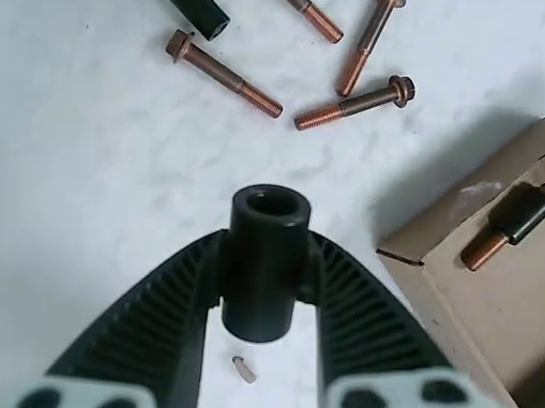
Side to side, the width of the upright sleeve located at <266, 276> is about 1.0 inches.
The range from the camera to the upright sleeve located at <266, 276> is 4.7 inches.
